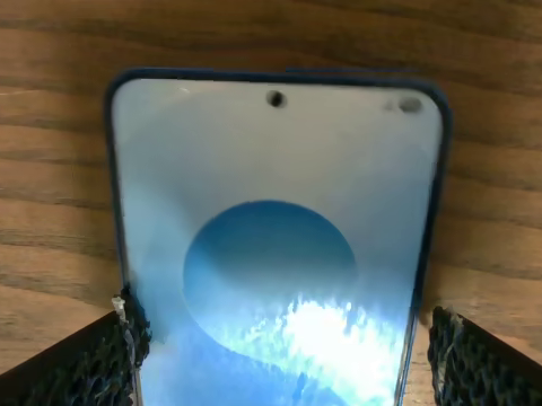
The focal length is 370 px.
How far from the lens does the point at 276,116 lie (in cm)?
8.2

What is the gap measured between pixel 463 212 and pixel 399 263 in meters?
0.021

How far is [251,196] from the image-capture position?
0.087 metres

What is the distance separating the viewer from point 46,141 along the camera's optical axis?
0.091 metres

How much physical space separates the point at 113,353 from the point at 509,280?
0.105 meters

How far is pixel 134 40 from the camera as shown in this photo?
0.273ft

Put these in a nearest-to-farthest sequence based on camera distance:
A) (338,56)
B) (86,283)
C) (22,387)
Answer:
(22,387) → (338,56) → (86,283)

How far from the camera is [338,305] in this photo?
0.095m

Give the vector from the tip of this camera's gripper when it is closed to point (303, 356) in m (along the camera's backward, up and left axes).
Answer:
(-0.005, -0.008, -0.005)

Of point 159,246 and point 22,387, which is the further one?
point 159,246

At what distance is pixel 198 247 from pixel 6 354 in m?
0.072

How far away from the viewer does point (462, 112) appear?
8.4 centimetres

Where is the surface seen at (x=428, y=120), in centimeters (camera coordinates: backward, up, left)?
(-8.1, 1.9, -3.5)

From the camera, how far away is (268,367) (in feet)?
0.332

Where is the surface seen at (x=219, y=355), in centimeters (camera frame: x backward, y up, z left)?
(-10.1, -4.2, 1.4)

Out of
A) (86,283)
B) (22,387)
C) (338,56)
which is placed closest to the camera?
(22,387)

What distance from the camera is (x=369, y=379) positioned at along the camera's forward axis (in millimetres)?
102

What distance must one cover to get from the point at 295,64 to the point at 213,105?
0.021m

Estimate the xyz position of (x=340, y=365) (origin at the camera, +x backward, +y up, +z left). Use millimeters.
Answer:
(-101, -45, -19)

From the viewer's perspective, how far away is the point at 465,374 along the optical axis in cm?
8.2

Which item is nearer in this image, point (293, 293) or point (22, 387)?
point (22, 387)

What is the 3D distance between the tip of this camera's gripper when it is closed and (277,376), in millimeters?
16

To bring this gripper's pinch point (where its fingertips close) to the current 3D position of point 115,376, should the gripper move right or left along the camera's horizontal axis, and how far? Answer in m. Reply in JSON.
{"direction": "left", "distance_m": 0.042}

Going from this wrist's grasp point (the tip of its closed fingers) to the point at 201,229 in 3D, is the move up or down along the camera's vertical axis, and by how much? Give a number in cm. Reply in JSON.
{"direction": "up", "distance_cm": 2.7}

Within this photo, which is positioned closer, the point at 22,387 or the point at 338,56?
the point at 22,387

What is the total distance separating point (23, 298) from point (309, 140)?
0.091 m

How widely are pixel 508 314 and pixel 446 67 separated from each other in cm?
7.1
